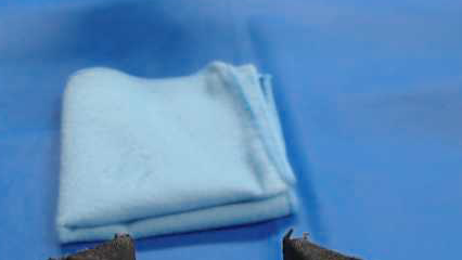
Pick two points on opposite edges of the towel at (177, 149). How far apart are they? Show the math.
True size ≈ 14.7 cm
Opposite edges: (59, 157), (285, 142)
Size in the image = √((285 - 59)² + (157 - 142)²) = 226 px
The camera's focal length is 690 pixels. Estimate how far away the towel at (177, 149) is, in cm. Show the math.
Distance = focal length × true size / size in the image = 690 × 14.7 / 226 = 44.9 cm
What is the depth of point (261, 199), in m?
0.412
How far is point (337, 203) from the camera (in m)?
0.427
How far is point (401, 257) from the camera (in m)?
0.395
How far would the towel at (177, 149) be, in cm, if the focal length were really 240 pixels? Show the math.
Distance = focal length × true size / size in the image = 240 × 14.7 / 226 = 15.6 cm
